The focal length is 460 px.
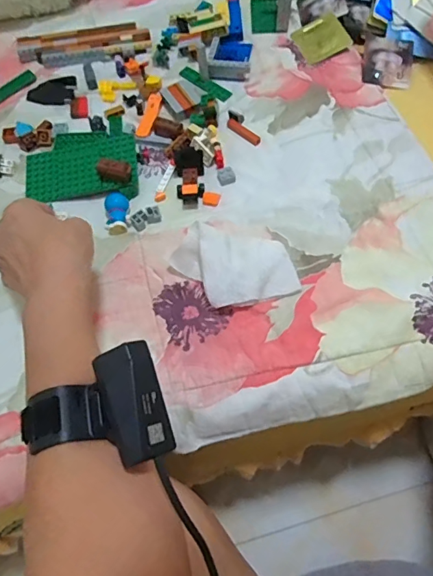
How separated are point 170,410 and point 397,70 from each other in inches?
18.87

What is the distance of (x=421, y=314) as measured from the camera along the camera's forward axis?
1.368 feet

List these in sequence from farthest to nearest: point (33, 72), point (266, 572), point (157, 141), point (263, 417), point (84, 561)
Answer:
point (266, 572), point (33, 72), point (157, 141), point (263, 417), point (84, 561)

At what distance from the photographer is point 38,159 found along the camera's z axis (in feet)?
1.686

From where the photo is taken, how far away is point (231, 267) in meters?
0.422

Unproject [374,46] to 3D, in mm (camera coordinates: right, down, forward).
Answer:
(193, -295, 559)

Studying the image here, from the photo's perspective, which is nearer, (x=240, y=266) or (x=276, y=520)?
(x=240, y=266)

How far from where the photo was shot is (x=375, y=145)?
1.663 ft

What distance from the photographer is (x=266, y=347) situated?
41.3 centimetres

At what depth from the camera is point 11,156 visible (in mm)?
533

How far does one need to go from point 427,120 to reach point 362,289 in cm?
24.4

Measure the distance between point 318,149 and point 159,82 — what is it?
0.724 feet

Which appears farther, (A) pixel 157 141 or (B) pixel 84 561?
(A) pixel 157 141

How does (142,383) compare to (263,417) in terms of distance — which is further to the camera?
(263,417)

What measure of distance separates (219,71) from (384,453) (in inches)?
26.65

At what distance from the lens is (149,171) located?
0.516 metres

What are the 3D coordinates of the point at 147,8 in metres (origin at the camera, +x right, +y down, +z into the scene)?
(-0.096, -0.389, 0.635)

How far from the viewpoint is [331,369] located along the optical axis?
406mm

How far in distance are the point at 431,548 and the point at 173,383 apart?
60.3 centimetres

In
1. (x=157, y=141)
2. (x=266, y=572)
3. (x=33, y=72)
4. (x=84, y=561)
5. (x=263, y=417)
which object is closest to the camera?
(x=84, y=561)

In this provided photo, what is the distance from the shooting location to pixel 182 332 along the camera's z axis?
41.9cm

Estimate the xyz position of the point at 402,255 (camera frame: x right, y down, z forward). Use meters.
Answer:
(0.182, -0.032, 0.447)

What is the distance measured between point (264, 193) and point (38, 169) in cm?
25.3
